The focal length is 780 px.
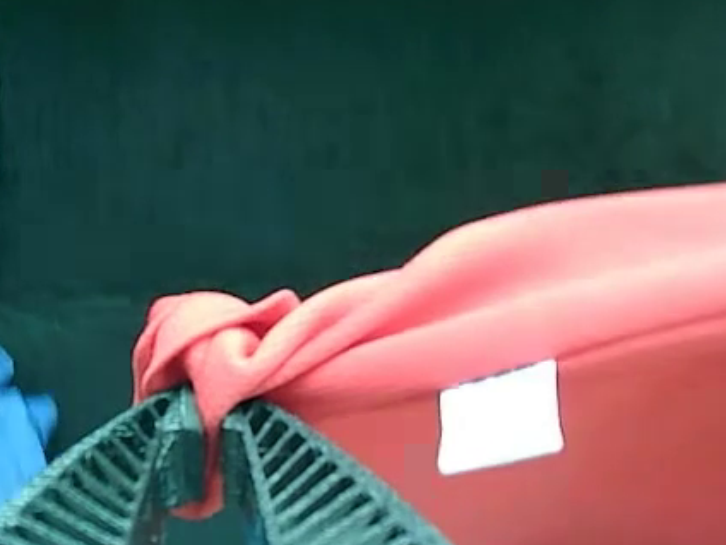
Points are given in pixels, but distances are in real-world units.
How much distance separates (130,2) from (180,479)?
29.8cm

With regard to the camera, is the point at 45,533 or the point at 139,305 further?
the point at 139,305

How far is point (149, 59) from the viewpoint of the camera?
355 millimetres

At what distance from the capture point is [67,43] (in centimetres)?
35.7

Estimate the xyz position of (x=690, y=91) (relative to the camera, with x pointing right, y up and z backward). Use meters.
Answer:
(0.133, 0.073, -0.339)

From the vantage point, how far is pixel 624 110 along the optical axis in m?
0.338

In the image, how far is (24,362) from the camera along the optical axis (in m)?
0.329

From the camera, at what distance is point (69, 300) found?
13.25 inches

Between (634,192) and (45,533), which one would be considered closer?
(45,533)

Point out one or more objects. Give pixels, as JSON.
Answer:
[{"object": "small white label", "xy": [500, 415]}]

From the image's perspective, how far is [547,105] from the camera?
33.9 cm

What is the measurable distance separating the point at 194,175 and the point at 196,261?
0.040 m

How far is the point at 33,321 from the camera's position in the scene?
334 mm

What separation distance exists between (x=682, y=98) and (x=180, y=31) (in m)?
0.218

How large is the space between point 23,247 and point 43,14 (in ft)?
0.369

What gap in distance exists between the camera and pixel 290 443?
0.114 meters

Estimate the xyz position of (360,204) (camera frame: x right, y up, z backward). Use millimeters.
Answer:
(-1, 29, -337)
